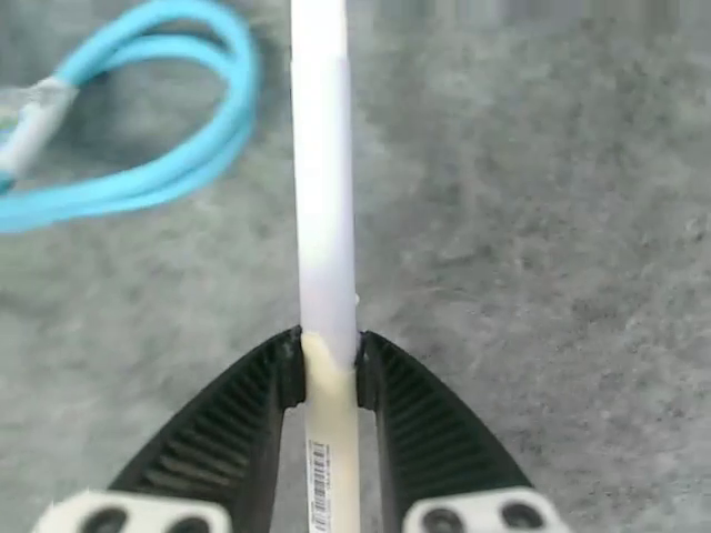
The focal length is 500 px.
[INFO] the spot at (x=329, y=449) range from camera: 5.1 inches
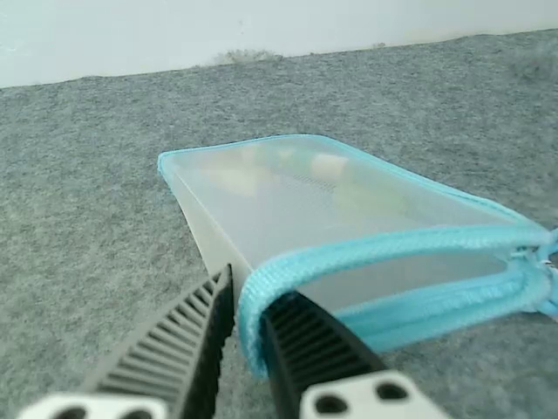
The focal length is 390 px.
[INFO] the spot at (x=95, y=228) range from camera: 10.3 inches
